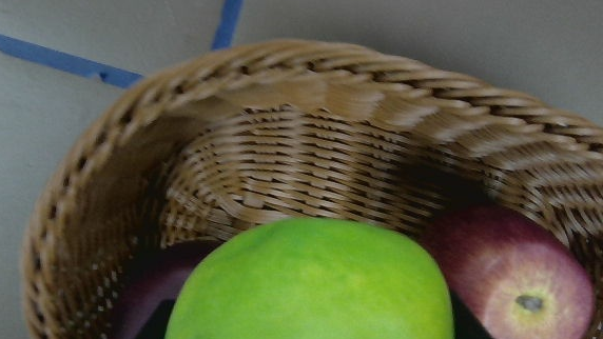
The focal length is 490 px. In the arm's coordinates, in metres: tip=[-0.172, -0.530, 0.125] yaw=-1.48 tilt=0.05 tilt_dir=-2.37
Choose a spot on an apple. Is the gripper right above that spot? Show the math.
Apple: at (514, 276)
Going straight down, the gripper lands at: (303, 311)
Gap right in the picture ≈ 0.101 m
Gap up in the picture ≈ -0.018 m (measured in the arm's xy plane; from this camera angle, the point appears above the landing spot)
Picture right, in the arm's axes = (cos(yaw), sin(yaw)) = (cos(-1.48), sin(-1.48)) = (0.091, -0.996)
Picture up, in the arm's axes = (-sin(yaw), cos(yaw)) = (0.996, 0.091)
Move = gap right × picture right + gap up × picture up = 0.101 × (0.091, -0.996) + (-0.018) × (0.996, 0.091) = (-0.009, -0.102) m
New position = tip + move = (-0.172, -0.530) + (-0.009, -0.102) = (-0.181, -0.632) m
Length of the move = √((-0.009)² + (-0.102)²) = 0.102 m
Lined up (within 0.02 m)? 0.102 ≥ 0.02, so no
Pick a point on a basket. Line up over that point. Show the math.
Basket: at (238, 139)
Going straight down, the gripper lands at: (303, 311)
Gap right in the picture ≈ -0.023 m
Gap up in the picture ≈ 0.040 m
Picture right, in the arm's axes = (cos(yaw), sin(yaw)) = (cos(-1.48), sin(-1.48)) = (0.091, -0.996)
Picture up, in the arm's axes = (-sin(yaw), cos(yaw)) = (0.996, 0.091)
Move = gap right × picture right + gap up × picture up = -0.023 × (0.091, -0.996) + 0.040 × (0.996, 0.091) = (0.038, 0.027) m
New position = tip + move = (-0.172, -0.530) + (0.038, 0.027) = (-0.134, -0.503) m
Length of the move = √(0.038² + 0.027²) = 0.047 m
Already lined up (within 0.02 m)? 0.047 ≥ 0.02, so no
